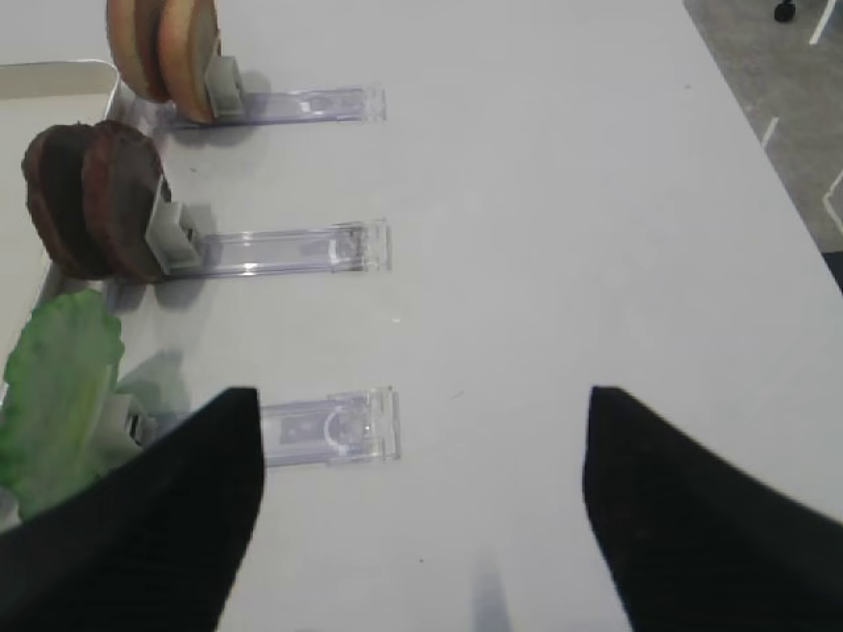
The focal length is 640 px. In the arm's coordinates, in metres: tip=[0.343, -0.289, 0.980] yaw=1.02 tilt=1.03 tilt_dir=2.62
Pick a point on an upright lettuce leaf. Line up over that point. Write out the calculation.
Upright lettuce leaf: at (59, 396)
Going straight down, the gripper lands at: (438, 631)
Offset right in the picture ≈ -0.153 m
Offset up in the picture ≈ 0.073 m
Picture right, in the arm's axes = (cos(yaw), sin(yaw)) = (cos(1.02), sin(1.02)) = (0.523, 0.852)
Picture up, in the arm's axes = (-sin(yaw), cos(yaw)) = (-0.852, 0.523)
Move = offset right × picture right + offset up × picture up = -0.153 × (0.523, 0.852) + 0.073 × (-0.852, 0.523) = (-0.142, -0.092) m
Target = tip + move = (0.343, -0.289) + (-0.142, -0.092) = (0.201, -0.381) m
Distance to move = √((-0.142)² + (-0.092)²) = 0.169 m
Lined up before the move (within 0.02 m)? 0.169 ≥ 0.02, so no
